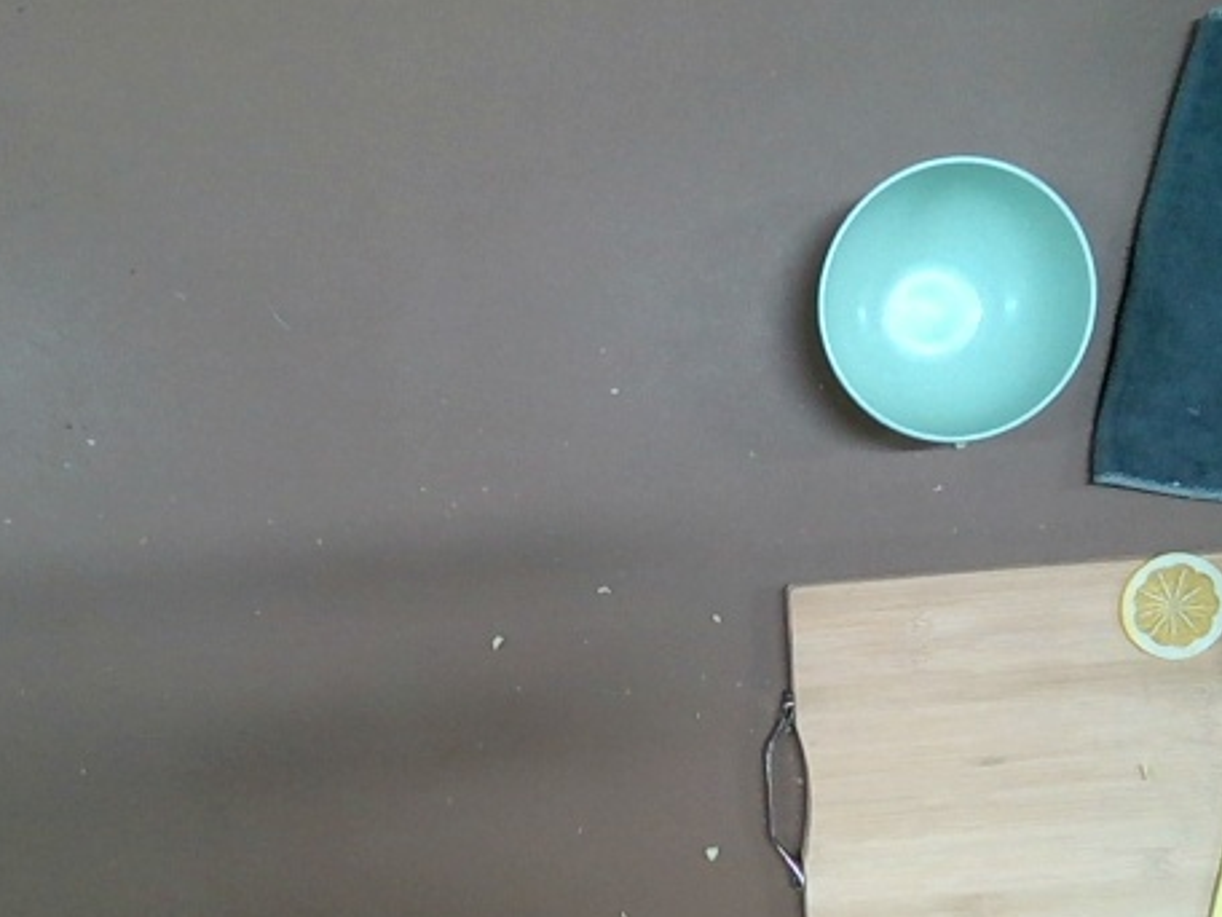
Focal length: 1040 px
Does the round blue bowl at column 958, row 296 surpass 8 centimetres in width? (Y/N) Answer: Y
